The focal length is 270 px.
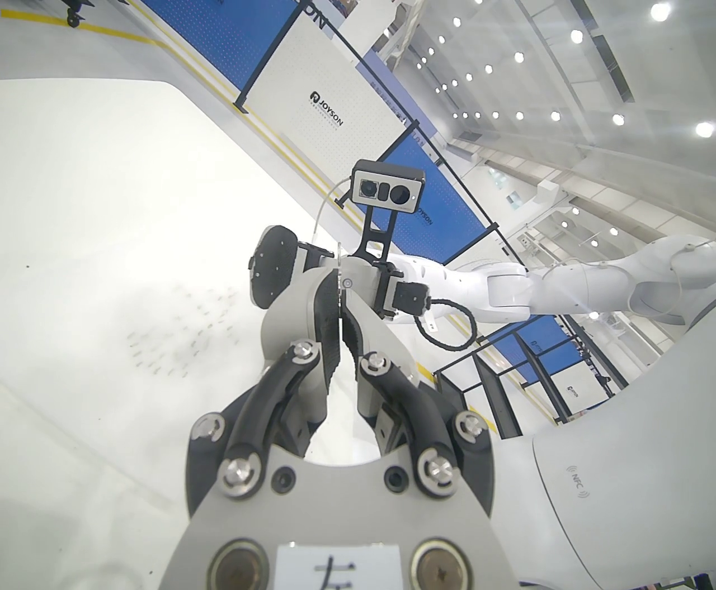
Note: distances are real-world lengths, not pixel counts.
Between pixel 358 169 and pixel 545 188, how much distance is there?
6.487 metres

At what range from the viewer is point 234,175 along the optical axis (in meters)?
0.511

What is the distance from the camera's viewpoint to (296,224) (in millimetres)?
598

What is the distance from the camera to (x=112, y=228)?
0.267 m

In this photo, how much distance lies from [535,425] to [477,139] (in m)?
5.989

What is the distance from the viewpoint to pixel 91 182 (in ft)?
0.904

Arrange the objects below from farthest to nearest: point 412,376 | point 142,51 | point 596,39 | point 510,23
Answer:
point 510,23
point 596,39
point 142,51
point 412,376

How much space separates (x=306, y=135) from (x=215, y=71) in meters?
1.029

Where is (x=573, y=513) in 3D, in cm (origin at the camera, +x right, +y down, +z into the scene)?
(27.4, 26.6, 29.7)

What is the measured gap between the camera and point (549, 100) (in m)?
4.161

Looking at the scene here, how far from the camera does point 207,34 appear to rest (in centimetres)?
228.0

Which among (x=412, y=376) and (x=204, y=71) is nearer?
(x=412, y=376)

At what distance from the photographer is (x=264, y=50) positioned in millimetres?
2347

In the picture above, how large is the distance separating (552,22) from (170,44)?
4.584 meters

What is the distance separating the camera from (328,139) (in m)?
2.760

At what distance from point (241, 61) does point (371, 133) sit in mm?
1402

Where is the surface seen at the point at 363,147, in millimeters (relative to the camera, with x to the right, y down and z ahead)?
(157, -1552, 2775)

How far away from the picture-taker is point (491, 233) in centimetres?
311.4

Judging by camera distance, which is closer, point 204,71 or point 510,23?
point 204,71

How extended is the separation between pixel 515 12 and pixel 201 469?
5764 millimetres

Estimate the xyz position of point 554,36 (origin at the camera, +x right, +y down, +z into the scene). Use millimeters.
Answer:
(2793, -3531, 3227)

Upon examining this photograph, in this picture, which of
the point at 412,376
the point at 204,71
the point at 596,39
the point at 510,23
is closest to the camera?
the point at 412,376

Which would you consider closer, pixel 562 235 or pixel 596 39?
pixel 596 39
